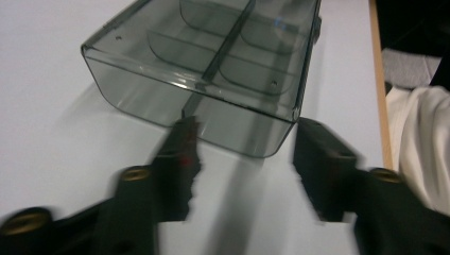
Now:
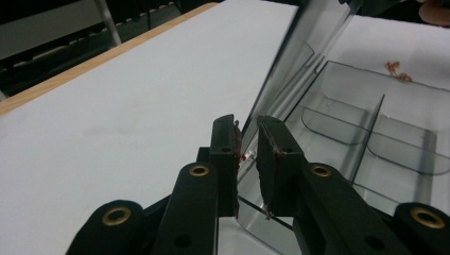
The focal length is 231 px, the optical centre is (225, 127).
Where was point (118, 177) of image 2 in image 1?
out of view
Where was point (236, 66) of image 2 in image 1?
out of view
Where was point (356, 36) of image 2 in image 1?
out of view
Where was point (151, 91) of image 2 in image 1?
out of view
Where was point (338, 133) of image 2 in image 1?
[218, 29]
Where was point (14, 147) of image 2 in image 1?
out of view
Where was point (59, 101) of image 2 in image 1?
out of view
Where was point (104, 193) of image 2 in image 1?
out of view
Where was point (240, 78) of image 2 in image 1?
out of view
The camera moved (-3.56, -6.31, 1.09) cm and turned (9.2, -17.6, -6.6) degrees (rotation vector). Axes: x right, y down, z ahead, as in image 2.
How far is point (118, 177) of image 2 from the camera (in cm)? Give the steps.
Match in image 1: out of view, so can't triangulate
Depth ≈ 20.4 cm
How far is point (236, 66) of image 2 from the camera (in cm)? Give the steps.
Match in image 1: out of view, so can't triangulate
Depth ≈ 32.5 cm
